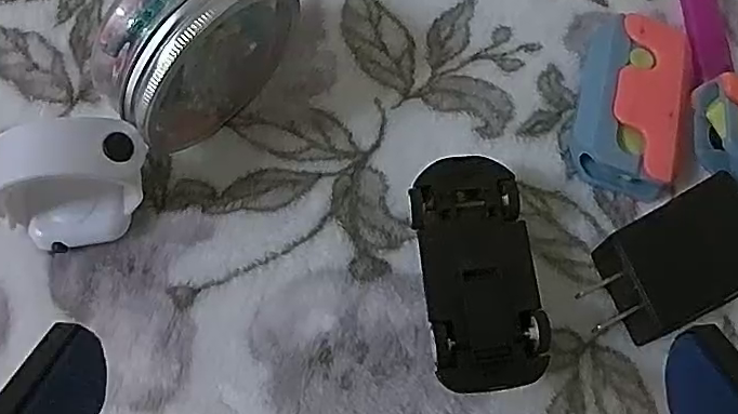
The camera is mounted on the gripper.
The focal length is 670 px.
**If you subtract the horizontal image position of the black plug adapter from that of the white round gadget, measured from the left edge, is the result positive? Format: JSON**
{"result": "no"}

**Would a person facing the camera need to reach to their left to get the black plug adapter? Format: JSON**
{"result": "yes"}

**Going left to right through the image, is the white round gadget the first of the white round gadget and the black toy car you would count? Format: JSON**
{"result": "yes"}

